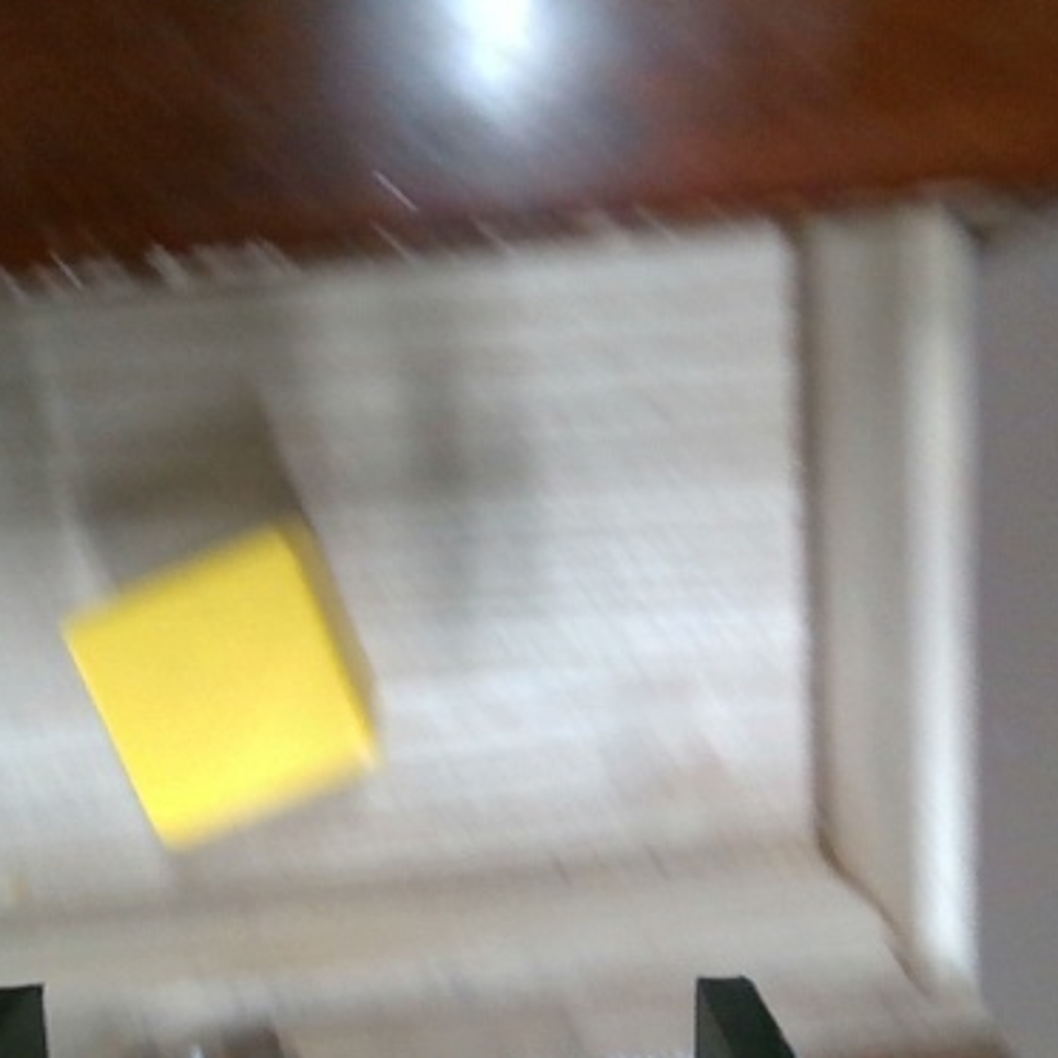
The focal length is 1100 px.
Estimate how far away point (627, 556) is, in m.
0.271
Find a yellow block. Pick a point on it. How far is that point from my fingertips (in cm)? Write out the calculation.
Where the fingertips would meet: at (372, 999), depth ≈ 16.4 cm
Yellow block: at (220, 672), depth ≈ 22.0 cm
Ahead = object depth - fingertip depth = 22.0 - 16.4 = 5.6 cm
Right of the fingertips ≈ -3.4 cm
Down from the fingertips ≈ -4.5 cm
Total distance = √(ahead² + right² + down²) = √(5.6² + (-3.4)² + (-4.5)²) = 7.9 cm
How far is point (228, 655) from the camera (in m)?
0.220
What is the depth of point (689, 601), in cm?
27.3
